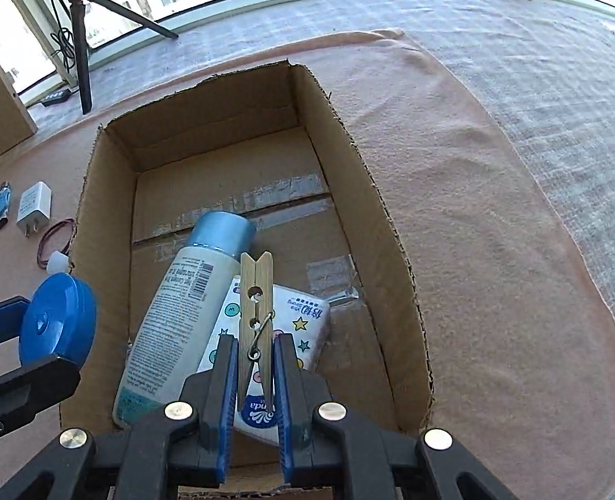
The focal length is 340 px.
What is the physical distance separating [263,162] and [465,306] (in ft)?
0.593

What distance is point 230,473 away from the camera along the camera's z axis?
0.501ft

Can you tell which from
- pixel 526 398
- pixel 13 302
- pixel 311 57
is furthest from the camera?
pixel 311 57

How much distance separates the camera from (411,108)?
0.287 meters

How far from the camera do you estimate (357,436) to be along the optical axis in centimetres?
7.1

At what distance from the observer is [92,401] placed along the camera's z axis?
146 mm

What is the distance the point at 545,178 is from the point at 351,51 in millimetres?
248

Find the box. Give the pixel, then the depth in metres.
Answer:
[381, 226], 0.163 metres

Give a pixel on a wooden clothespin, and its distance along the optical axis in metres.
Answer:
[256,310], 0.121 metres

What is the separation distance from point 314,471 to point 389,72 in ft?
1.163

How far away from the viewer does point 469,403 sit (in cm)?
16.8

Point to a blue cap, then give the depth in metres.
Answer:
[223, 231], 0.203 metres

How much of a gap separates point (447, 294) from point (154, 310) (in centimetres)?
17.6

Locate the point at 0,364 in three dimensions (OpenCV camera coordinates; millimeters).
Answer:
(-268, 104, 201)

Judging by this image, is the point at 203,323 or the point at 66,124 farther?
the point at 66,124

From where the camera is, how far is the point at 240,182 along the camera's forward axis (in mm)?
256

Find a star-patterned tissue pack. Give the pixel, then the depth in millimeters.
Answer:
[303, 321], 165 millimeters

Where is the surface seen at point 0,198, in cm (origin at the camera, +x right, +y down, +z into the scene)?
(-36.7, -6.6, 29.1)

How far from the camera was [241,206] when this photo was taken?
0.245 m

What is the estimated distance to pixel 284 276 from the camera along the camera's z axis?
0.708 feet

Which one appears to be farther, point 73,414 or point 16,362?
point 16,362
